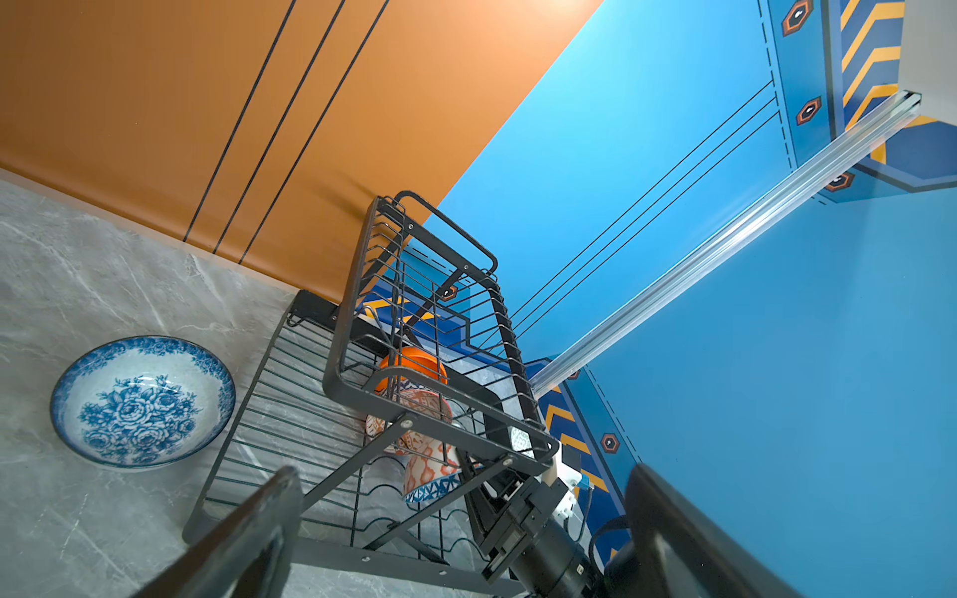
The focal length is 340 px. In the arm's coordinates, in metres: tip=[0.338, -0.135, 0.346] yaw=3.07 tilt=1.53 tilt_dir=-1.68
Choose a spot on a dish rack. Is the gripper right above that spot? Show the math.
Dish rack: at (304, 376)
Where the gripper would land: below the picture
Error right in the picture ≈ -0.004 m
Error up in the picture ≈ 0.294 m
Picture right, in the arm's axes = (cos(yaw), sin(yaw)) = (cos(3.07), sin(3.07)) = (-0.997, 0.072)
Picture up, in the arm's axes = (-sin(yaw), cos(yaw)) = (-0.072, -0.997)
Move = error right * picture right + error up * picture up = -0.004 * (-0.997, 0.072) + 0.294 * (-0.072, -0.997) = (-0.017, -0.293) m
New position = tip + move = (0.338, -0.135) + (-0.017, -0.293) = (0.321, -0.428) m
Distance to move = sqrt((-0.017)^2 + (-0.293)^2) = 0.293 m
Lined up (within 0.02 m)? 0.293 >= 0.02, so no
